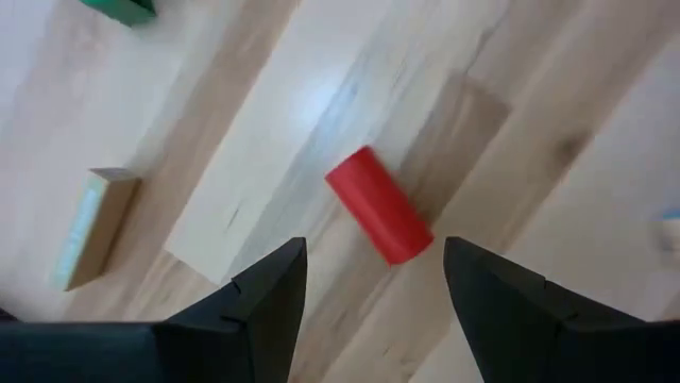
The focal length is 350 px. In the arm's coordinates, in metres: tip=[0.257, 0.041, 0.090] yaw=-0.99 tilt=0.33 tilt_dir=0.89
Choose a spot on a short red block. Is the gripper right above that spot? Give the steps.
Short red block: at (378, 204)
Going straight down, the gripper lands at: (376, 228)
Gap right in the image ≈ 0.001 m
Gap up in the image ≈ 0.012 m
Image right, in the arm's axes = (cos(yaw), sin(yaw)) = (cos(-0.99), sin(-0.99)) = (0.549, -0.836)
Image up, in the arm's axes = (-sin(yaw), cos(yaw)) = (0.836, 0.549)
Move = gap right × image right + gap up × image up = 0.001 × (0.549, -0.836) + 0.012 × (0.836, 0.549) = (0.011, 0.006) m
Target = tip + move = (0.257, 0.041) + (0.011, 0.006) = (0.268, 0.047) m
Length of the move = √(0.011² + 0.006²) = 0.013 m
Lined up (within 0.02 m)? 0.013 < 0.02, so yes
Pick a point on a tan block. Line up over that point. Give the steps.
Tan block: at (95, 226)
Going straight down, the gripper lands at: (376, 228)
Gap right in the image ≈ -0.166 m
Gap up in the image ≈ -0.002 m
Image right, in the arm's axes = (cos(yaw), sin(yaw)) = (cos(-0.99), sin(-0.99)) = (0.549, -0.836)
Image up, in the arm's axes = (-sin(yaw), cos(yaw)) = (0.836, 0.549)
Move = gap right × image right + gap up × image up = -0.166 × (0.549, -0.836) + (-0.002) × (0.836, 0.549) = (-0.093, 0.138) m
Target = tip + move = (0.257, 0.041) + (-0.093, 0.138) = (0.164, 0.179) m
Length of the move = √((-0.093)² + 0.138²) = 0.166 m
Lined up to begin with (within 0.02 m)? 0.166 ≥ 0.02, so no
